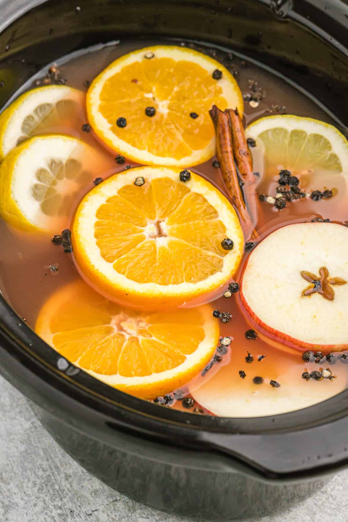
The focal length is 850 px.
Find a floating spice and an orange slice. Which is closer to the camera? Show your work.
Floating spice: pixel (231, 167), depth: about 39.2 cm
Orange slice: pixel (127, 341), depth: about 34.7 cm
Comparison: 34.7 < 39.2
Answer: orange slice
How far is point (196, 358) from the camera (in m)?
0.35
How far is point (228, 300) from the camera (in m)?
0.37
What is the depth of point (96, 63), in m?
0.43
